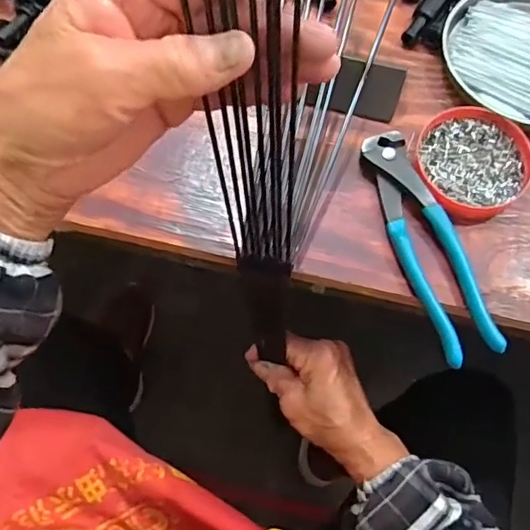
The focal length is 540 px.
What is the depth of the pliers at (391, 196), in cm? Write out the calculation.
Opposite edges: (391, 131), (496, 352)
Actual span parallel to the image plane ≈ 16.3 cm
Apparent span = √((496 - 391)² + (352 - 131)²) = 245 px
Depth = focal length × actual span / apparent span = 540 × 16.3 / 245 = 35.9 cm
